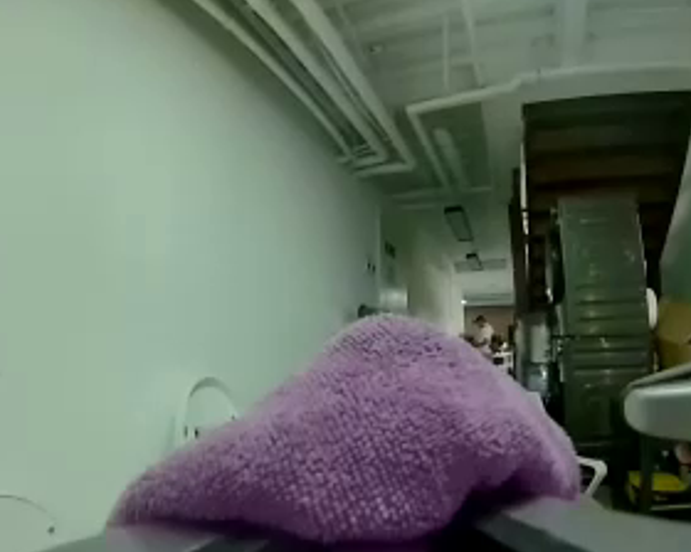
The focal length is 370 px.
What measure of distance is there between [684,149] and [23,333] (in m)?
3.697

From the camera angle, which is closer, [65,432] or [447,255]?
[65,432]

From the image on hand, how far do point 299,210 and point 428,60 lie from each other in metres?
1.231

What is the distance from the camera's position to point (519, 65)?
203.1 cm

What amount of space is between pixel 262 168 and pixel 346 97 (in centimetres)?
67.4

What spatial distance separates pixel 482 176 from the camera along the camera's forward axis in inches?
124.57

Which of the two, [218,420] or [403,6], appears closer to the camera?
[218,420]

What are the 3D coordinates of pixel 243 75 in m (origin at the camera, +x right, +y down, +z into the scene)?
(-0.536, -1.045, 1.789)

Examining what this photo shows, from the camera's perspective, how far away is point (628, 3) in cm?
140.9

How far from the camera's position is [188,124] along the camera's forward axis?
4.799 feet

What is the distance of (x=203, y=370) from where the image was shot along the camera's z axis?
4.768ft

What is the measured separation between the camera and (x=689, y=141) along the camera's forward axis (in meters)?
1.986

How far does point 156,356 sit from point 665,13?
9.682 ft

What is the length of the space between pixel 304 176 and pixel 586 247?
5.660 feet

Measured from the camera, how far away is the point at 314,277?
2320 millimetres

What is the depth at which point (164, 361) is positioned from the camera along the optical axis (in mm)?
1290

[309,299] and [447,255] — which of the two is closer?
[309,299]

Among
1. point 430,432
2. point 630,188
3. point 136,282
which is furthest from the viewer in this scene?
point 630,188

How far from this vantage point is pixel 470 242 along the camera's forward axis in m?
4.294

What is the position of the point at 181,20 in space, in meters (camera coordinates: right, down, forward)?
(-0.730, -1.128, 1.409)

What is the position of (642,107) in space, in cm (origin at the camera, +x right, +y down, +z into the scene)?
(195.1, -114.9, 194.6)

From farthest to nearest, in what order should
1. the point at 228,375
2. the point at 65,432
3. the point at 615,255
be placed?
the point at 615,255
the point at 228,375
the point at 65,432

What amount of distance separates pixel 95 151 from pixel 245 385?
115.2 centimetres
